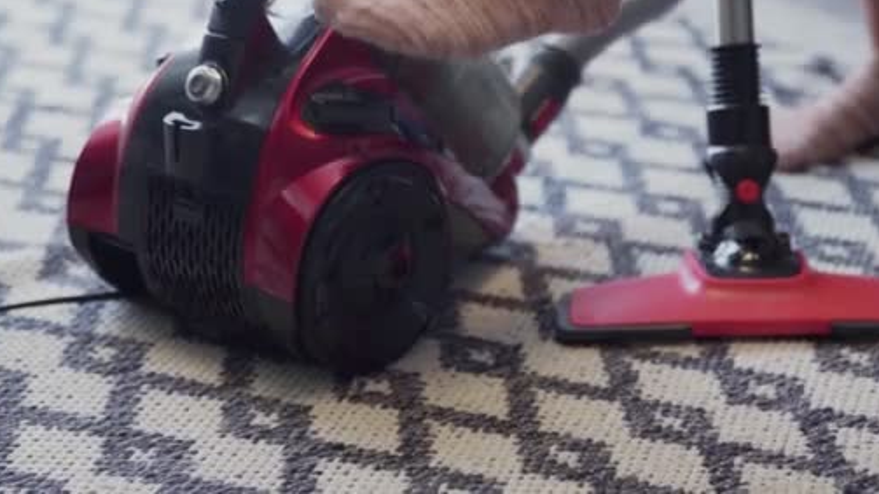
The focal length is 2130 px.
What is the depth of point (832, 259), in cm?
170.3
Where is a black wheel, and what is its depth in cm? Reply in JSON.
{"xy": [374, 269], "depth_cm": 147.2}
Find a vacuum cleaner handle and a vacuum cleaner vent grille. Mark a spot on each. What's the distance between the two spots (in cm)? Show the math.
Vacuum cleaner handle: pixel (252, 0), depth ~ 142.8 cm
Vacuum cleaner vent grille: pixel (193, 252), depth ~ 145.7 cm
Gap in the image plane ~ 17.5 cm
Depth gap = 145.7 - 142.8 = 2.9 cm
Total distance = sqrt(gap in the image plane**2 + depth gap**2) = sqrt(17.5**2 + 2.9**2) = 17.7 cm
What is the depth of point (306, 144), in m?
1.43
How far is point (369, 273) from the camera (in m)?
1.47
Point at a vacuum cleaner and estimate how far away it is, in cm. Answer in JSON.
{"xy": [301, 164], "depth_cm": 143.0}
